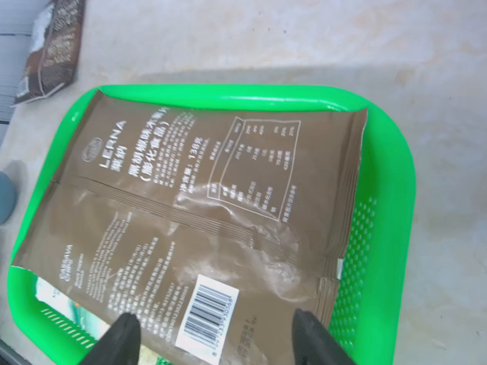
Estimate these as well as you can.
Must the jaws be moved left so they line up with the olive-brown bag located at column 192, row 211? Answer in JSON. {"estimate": true}
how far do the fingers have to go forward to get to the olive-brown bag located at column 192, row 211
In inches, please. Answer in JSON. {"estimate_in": 4.2}
